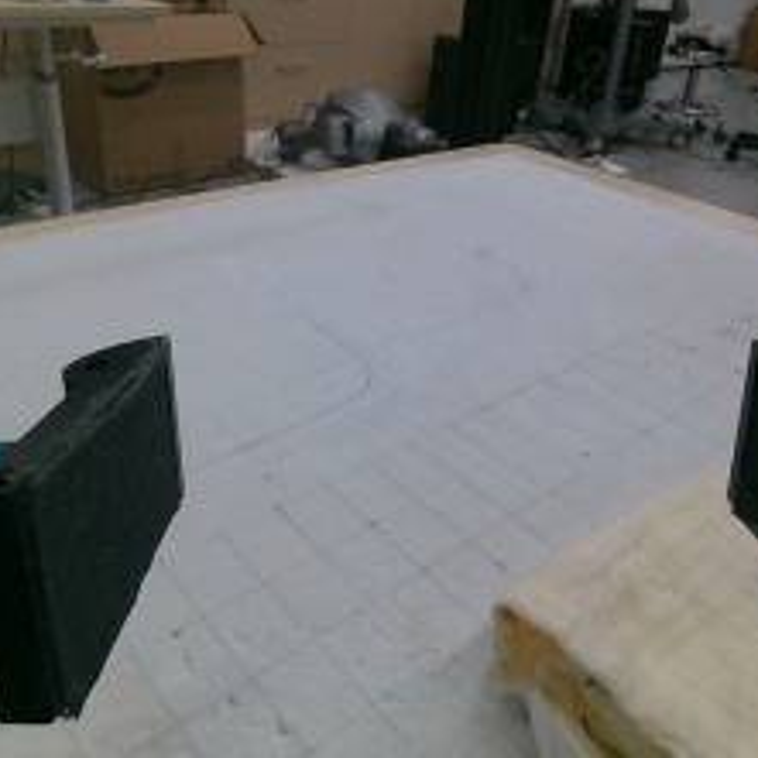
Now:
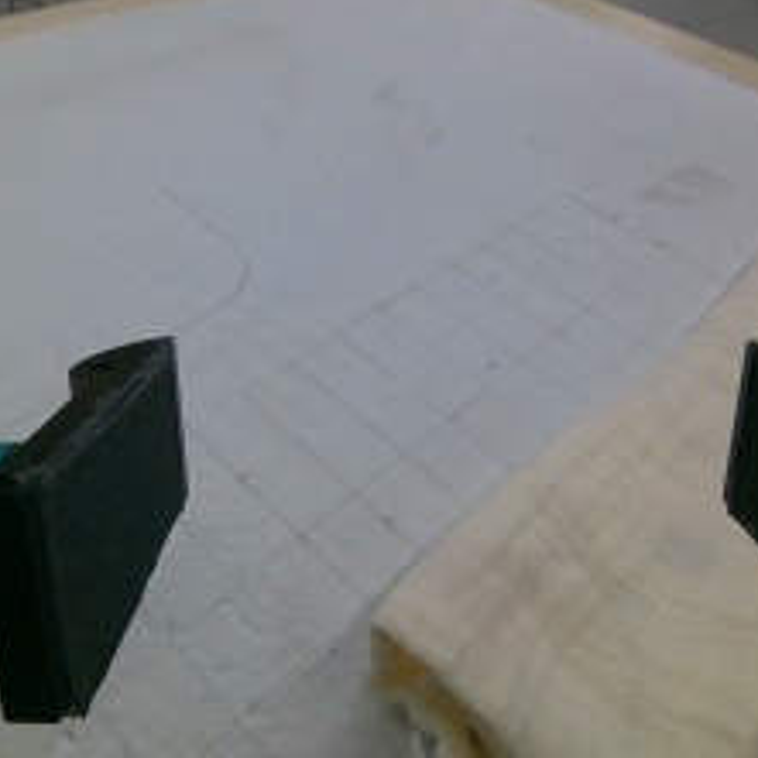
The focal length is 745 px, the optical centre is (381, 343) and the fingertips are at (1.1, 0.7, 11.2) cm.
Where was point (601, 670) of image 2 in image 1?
[700, 677]
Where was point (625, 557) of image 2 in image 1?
[717, 592]
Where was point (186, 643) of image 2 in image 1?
[328, 642]
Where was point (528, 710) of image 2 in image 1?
[635, 679]
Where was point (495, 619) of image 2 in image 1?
[601, 616]
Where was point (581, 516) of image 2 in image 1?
[674, 555]
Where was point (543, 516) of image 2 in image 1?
[640, 550]
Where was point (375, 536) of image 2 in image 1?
[488, 575]
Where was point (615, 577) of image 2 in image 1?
[708, 607]
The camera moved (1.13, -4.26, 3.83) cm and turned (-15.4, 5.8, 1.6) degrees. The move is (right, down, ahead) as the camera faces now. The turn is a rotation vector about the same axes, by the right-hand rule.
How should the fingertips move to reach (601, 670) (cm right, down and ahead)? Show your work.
In image 1: (700, 677)
Lens distortion: small
With the camera's turn undone = (700, 677) rotated by (15.4, -5.8, -1.6) degrees = (600, 443)
Parallax in y = 443 - 670 = -227 px
Pixels from centre = 443 - 343 = 100 px
Depth = (focal length * move down - pixels from centre * move ahead) / parallax = (745 * (-4.26) - 100 * 3.83) / (-227) = (-3173.7 - 383) / (-227) = -3556.7 / (-227) = 15.7 cm
Right of the camera = (x - centre x) * depth / focal length = (601 - 381) * 15.7 / 745 = 4.6 cm
Down from the camera = (y - centre y) * depth / focal length = (670 - 343) * 15.7 / 745 = 6.9 cm
Offset = (right, down, depth) - fingertips = (4.6, 6.9, 15.7) - (1.1, 0.7, 11.2) = (3.5, 6.2, 4.5) cm
Between the fingers? no
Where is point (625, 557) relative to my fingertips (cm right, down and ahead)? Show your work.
In image 1: (717, 592)
Lens distortion: small
With the camera's turn undone = (717, 592) rotated by (15.4, -5.8, -1.6) degrees = (620, 370)
Parallax in y = 370 - 557 = -187 px
Pixels from centre = 370 - 343 = 27 px
Depth = (focal length * move down - pixels from centre * move ahead) / parallax = (745 * (-4.26) - 27 * 3.83) / (-187) = (-3173.7 - 103.41) / (-187) = -3277.11 / (-187) = 17.5 cm
Right of the camera = (x - centre x) * depth / focal length = (625 - 381) * 17.5 / 745 = 5.7 cm
Down from the camera = (y - centre y) * depth / focal length = (557 - 343) * 17.5 / 745 = 5.0 cm
Offset = (right, down, depth) - fingertips = (5.7, 5.0, 17.5) - (1.1, 0.7, 11.2) = (4.6, 4.3, 6.3) cm
Between the fingers? no
